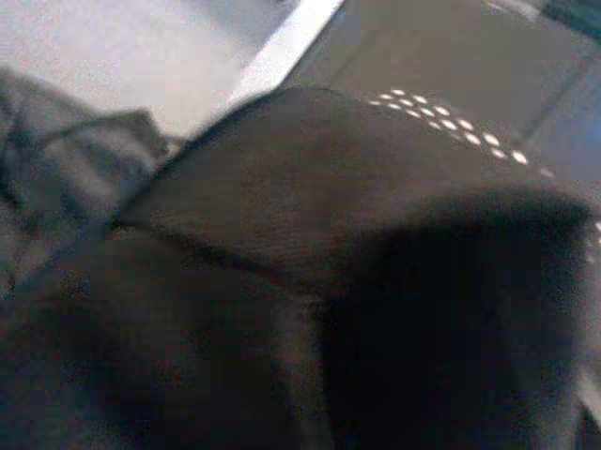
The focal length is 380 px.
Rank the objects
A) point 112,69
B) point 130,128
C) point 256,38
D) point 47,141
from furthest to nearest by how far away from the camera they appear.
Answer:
point 256,38
point 112,69
point 130,128
point 47,141

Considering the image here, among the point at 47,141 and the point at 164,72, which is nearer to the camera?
the point at 47,141

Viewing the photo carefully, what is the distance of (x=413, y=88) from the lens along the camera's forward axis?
313mm

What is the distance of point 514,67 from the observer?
27.8 cm

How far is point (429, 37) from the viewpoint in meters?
0.308

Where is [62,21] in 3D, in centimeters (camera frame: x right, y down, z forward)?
(-22.2, -18.7, 35.5)

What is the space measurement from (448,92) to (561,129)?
0.275 ft

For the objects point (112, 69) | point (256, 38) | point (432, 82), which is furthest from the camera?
point (256, 38)

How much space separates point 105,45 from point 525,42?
392mm

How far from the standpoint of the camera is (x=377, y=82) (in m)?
0.328

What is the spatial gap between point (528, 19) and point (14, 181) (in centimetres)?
34.0

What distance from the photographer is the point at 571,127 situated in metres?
0.263

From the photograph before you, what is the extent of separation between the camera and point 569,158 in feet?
0.868

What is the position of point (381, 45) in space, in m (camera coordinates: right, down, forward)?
(0.070, -0.151, 0.326)

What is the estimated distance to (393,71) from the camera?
32.1 centimetres

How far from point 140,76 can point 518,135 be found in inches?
15.99

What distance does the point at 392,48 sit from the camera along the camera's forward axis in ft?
1.056

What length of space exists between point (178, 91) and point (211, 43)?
2.99 inches

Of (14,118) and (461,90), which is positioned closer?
(14,118)

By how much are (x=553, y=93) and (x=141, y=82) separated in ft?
1.385

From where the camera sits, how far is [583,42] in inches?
10.19

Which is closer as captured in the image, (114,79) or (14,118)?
(14,118)

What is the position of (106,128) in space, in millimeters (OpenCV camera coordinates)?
(-113, -54, 222)
